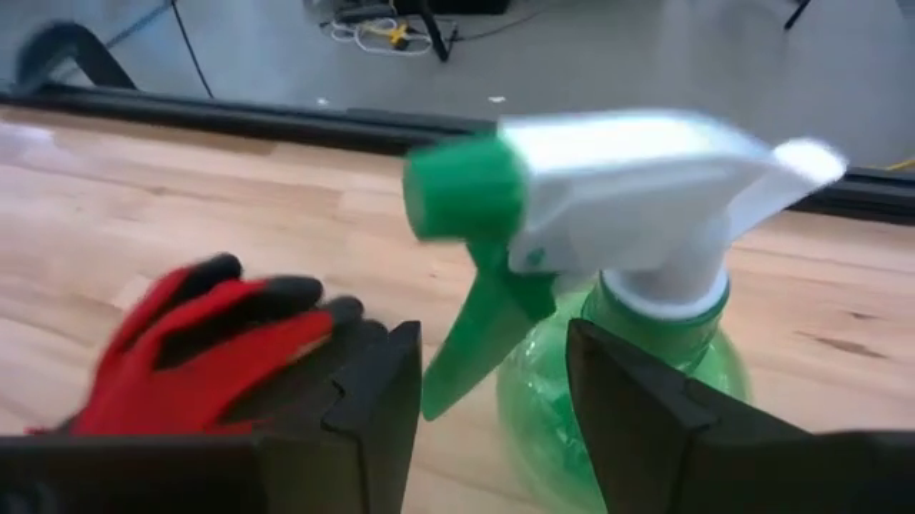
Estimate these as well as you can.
The way the green spray bottle near (598,204) must go, vertically in the frame, to land at the glove near (218,329) is down.
To avoid the glove near (218,329), the gripper should sidestep right.
Taking the glove near (218,329) as reference, the green spray bottle near (598,204) appears on the right side in the photo.
toward the glove near (218,329), the camera-relative depth direction for the green spray bottle near (598,204): farther
